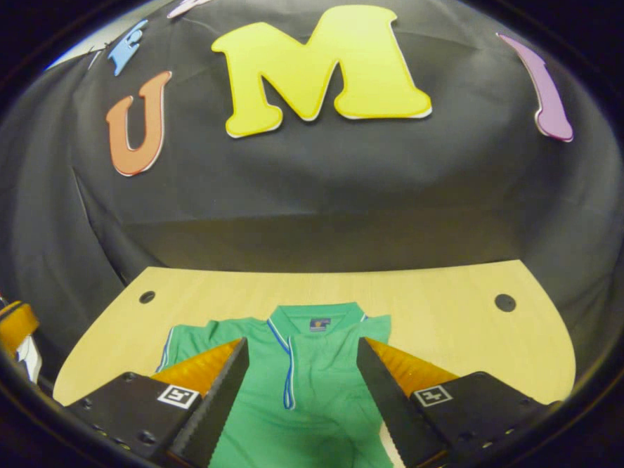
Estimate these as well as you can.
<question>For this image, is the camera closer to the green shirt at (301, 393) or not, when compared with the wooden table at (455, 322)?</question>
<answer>yes</answer>
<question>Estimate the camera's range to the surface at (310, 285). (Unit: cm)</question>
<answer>approximately 47.4 centimetres</answer>
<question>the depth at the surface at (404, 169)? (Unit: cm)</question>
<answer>approximately 32.6 centimetres</answer>
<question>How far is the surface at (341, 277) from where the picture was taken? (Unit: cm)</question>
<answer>approximately 48.5 centimetres</answer>
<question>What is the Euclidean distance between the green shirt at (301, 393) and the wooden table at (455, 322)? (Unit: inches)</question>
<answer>approximately 11.3 inches</answer>
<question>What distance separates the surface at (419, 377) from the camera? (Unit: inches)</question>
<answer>approximately 3.1 inches</answer>
